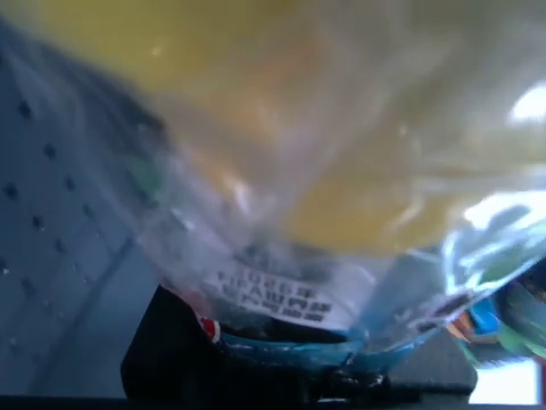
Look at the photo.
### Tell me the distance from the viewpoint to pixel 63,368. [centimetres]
It's 21.2 centimetres away.

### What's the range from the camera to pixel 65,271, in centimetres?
It's 19.3 centimetres away.

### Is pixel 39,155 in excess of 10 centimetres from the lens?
Yes

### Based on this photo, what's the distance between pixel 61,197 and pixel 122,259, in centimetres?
They're about 9.3 centimetres apart.

